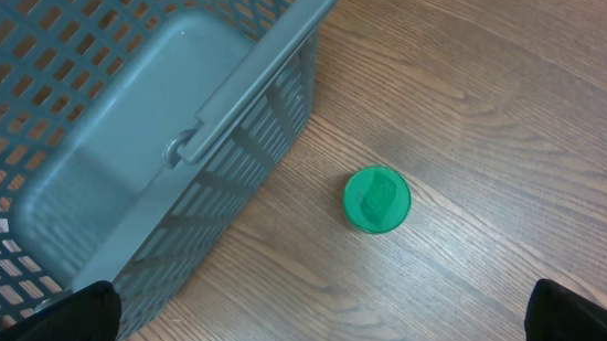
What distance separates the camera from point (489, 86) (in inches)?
17.17

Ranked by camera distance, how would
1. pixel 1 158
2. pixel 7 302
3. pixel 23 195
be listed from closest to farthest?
1. pixel 7 302
2. pixel 1 158
3. pixel 23 195

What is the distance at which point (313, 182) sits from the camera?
0.44m

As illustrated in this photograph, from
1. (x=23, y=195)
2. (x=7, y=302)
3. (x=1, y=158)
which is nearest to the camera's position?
(x=7, y=302)

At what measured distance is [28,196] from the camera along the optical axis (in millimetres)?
426

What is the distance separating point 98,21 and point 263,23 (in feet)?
0.57

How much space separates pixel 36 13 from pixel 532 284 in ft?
1.88

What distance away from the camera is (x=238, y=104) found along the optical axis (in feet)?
0.63

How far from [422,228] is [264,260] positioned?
190 mm

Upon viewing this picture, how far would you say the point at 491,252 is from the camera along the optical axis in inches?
15.72

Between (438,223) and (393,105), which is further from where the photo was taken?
(393,105)

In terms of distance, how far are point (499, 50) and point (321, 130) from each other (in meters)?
0.24

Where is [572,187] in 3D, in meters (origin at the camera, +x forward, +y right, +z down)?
(0.402, 0.310, 0.019)

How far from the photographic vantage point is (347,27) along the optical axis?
47.3 cm

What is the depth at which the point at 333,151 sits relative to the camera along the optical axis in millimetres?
444

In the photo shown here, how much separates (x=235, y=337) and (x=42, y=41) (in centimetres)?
37.0

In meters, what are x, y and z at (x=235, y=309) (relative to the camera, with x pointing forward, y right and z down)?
(0.422, -0.080, 0.165)

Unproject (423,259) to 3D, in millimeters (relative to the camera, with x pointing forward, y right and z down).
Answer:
(407, 138, 103)

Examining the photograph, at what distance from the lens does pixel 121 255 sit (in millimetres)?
182

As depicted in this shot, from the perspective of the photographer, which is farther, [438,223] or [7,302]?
[438,223]

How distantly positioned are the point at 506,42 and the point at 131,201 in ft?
1.64

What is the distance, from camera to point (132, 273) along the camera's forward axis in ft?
0.76

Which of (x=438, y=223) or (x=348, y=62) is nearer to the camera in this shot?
(x=438, y=223)
